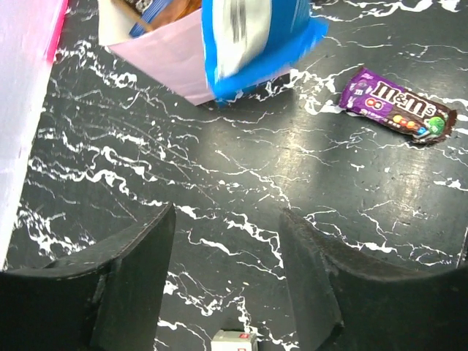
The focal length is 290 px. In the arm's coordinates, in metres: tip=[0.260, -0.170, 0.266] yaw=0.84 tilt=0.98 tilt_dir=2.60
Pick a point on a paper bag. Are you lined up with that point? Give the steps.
Paper bag: pixel (170, 53)
Going straight down, the gripper lands at: (280, 206)
Gap right in the picture ≈ -0.083 m
Gap up in the picture ≈ 0.147 m
Picture right, in the arm's axes = (cos(yaw), sin(yaw)) = (cos(0.84), sin(0.84)) = (0.667, 0.745)
Picture up, in the arm's axes = (-sin(yaw), cos(yaw)) = (-0.745, 0.667)
Move = gap right × picture right + gap up × picture up = -0.083 × (0.667, 0.745) + 0.147 × (-0.745, 0.667) = (-0.165, 0.036) m
Target = tip + move = (0.260, -0.170) + (-0.165, 0.036) = (0.095, -0.134) m
Length of the move = √((-0.165)² + 0.036²) = 0.169 m
Lined up (within 0.02 m)? 0.169 ≥ 0.02, so no
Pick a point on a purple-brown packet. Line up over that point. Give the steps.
Purple-brown packet: pixel (373, 96)
Going straight down, the gripper lands at: (280, 206)
Gap right in the picture ≈ 0.117 m
Gap up in the picture ≈ 0.132 m
Picture right, in the arm's axes = (cos(yaw), sin(yaw)) = (cos(0.84), sin(0.84)) = (0.667, 0.745)
Picture up, in the arm's axes = (-sin(yaw), cos(yaw)) = (-0.745, 0.667)
Move = gap right × picture right + gap up × picture up = 0.117 × (0.667, 0.745) + 0.132 × (-0.745, 0.667) = (-0.020, 0.175) m
Target = tip + move = (0.260, -0.170) + (-0.020, 0.175) = (0.240, 0.005) m
Length of the move = √((-0.020)² + 0.175²) = 0.176 m
Lined up before moving (within 0.02 m)? 0.176 ≥ 0.02, so no
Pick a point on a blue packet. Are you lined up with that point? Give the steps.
Blue packet: pixel (252, 36)
Going straight down, the gripper lands at: (280, 206)
Gap right in the picture ≈ 0.021 m, ignoring height (the point only appears left of the landing spot because of the viewpoint)
Gap up in the picture ≈ 0.077 m
Picture right, in the arm's axes = (cos(yaw), sin(yaw)) = (cos(0.84), sin(0.84)) = (0.667, 0.745)
Picture up, in the arm's axes = (-sin(yaw), cos(yaw)) = (-0.745, 0.667)
Move = gap right × picture right + gap up × picture up = 0.021 × (0.667, 0.745) + 0.077 × (-0.745, 0.667) = (-0.043, 0.067) m
Target = tip + move = (0.260, -0.170) + (-0.043, 0.067) = (0.217, -0.103) m
Length of the move = √((-0.043)² + 0.067²) = 0.080 m
Lined up (within 0.02 m)? 0.080 ≥ 0.02, so no
